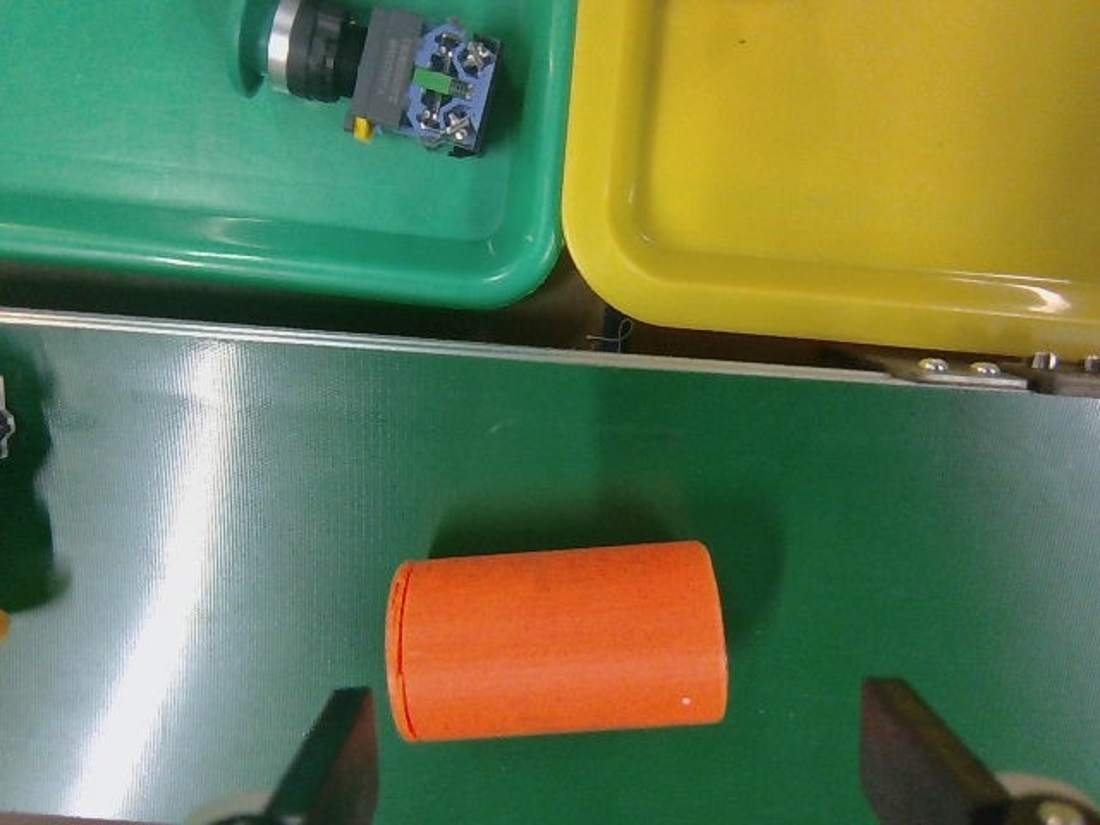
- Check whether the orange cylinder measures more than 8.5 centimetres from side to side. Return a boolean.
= false
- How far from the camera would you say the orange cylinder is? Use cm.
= 18.9
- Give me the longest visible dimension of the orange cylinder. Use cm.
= 8.1
